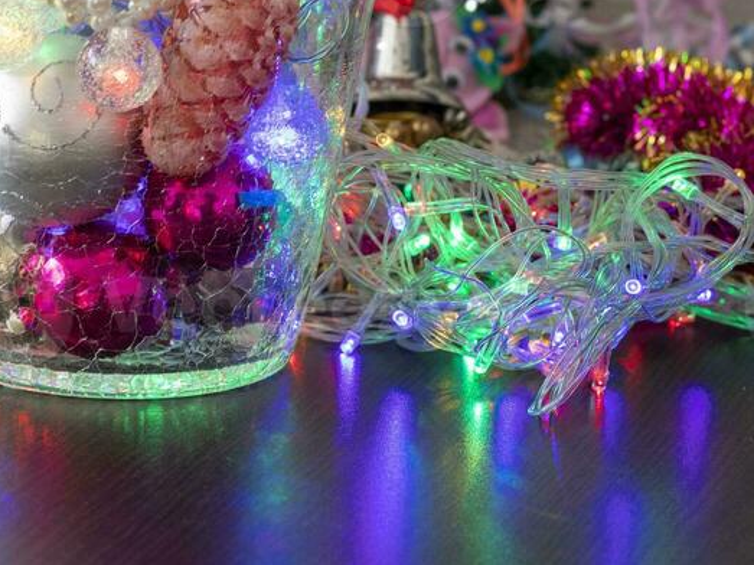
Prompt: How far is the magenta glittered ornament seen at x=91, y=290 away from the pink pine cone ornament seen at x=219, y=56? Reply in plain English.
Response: About 0.090 m apart.

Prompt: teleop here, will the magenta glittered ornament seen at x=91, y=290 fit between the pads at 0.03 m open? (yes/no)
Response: no

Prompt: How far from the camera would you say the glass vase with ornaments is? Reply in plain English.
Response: I'd say 0.763 m.

